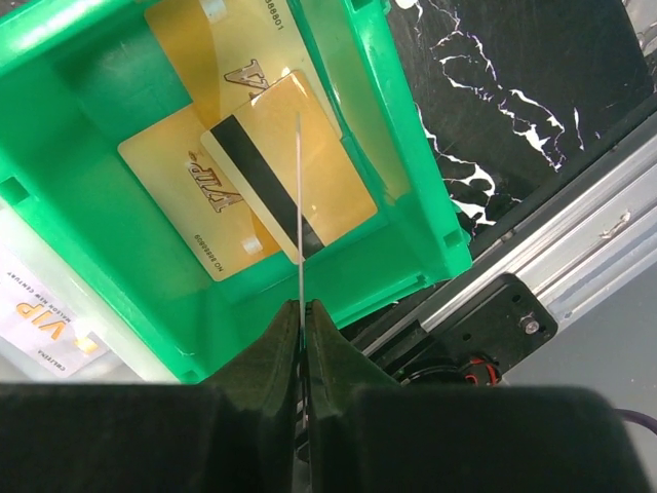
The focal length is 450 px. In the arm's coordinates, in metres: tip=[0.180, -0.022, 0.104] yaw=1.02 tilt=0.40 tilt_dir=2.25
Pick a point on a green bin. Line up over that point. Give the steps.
Green bin: at (76, 216)
Spot straight below the gripper: (276, 209)
Offset right in the picture: about -0.070 m
Offset up in the picture: about 0.030 m
Picture right, in the arm's axes = (cos(yaw), sin(yaw)) = (cos(1.02), sin(1.02)) = (0.523, 0.852)
Picture up, in the arm's axes = (-sin(yaw), cos(yaw)) = (-0.852, 0.523)
Move = offset right * picture right + offset up * picture up = -0.070 * (0.523, 0.852) + 0.030 * (-0.852, 0.523) = (-0.062, -0.044) m
New position = tip + move = (0.180, -0.022) + (-0.062, -0.044) = (0.118, -0.066) m
Length of the move = sqrt((-0.062)^2 + (-0.044)^2) = 0.076 m
Lined up already (within 0.02 m)? 0.076 >= 0.02, so no
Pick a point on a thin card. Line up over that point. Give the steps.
Thin card: at (300, 204)
Spot straight below the gripper: (276, 209)
Offset right in the picture: about 0.012 m
Offset up in the picture: about 0.003 m
Picture right, in the arm's axes = (cos(yaw), sin(yaw)) = (cos(1.02), sin(1.02)) = (0.523, 0.852)
Picture up, in the arm's axes = (-sin(yaw), cos(yaw)) = (-0.852, 0.523)
Move = offset right * picture right + offset up * picture up = 0.012 * (0.523, 0.852) + 0.003 * (-0.852, 0.523) = (0.004, 0.012) m
New position = tip + move = (0.180, -0.022) + (0.004, 0.012) = (0.184, -0.010) m
Length of the move = sqrt(0.004^2 + 0.012^2) = 0.013 m
Lined up already (within 0.02 m)? 0.013 < 0.02, so yes
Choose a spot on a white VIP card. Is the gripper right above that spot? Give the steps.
White VIP card: at (5, 298)
Spot straight below the gripper: (276, 209)
Offset right in the picture: about -0.138 m
Offset up in the picture: about -0.040 m
Picture right, in the arm's axes = (cos(yaw), sin(yaw)) = (cos(1.02), sin(1.02)) = (0.523, 0.852)
Picture up, in the arm's axes = (-sin(yaw), cos(yaw)) = (-0.852, 0.523)
Move = offset right * picture right + offset up * picture up = -0.138 * (0.523, 0.852) + (-0.040) * (-0.852, 0.523) = (-0.038, -0.138) m
New position = tip + move = (0.180, -0.022) + (-0.038, -0.138) = (0.142, -0.160) m
Length of the move = sqrt((-0.038)^2 + (-0.138)^2) = 0.143 m
Lined up (within 0.02 m)? 0.143 >= 0.02, so no
